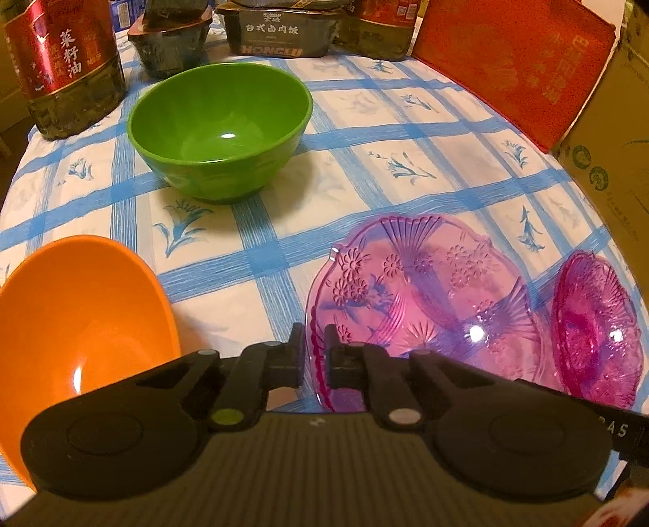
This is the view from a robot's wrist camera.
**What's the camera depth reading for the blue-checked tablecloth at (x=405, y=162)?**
I'd say 30.3 centimeters.

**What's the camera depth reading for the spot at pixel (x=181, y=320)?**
I'd say 19.5 centimeters.

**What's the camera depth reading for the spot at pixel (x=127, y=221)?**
I'd say 22.8 centimeters.

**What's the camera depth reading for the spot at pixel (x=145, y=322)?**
I'd say 15.5 centimeters.

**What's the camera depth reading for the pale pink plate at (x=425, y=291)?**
I'd say 22.6 centimeters.

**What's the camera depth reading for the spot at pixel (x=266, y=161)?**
I'd say 19.8 centimeters.

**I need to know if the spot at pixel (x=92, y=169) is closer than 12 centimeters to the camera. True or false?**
False

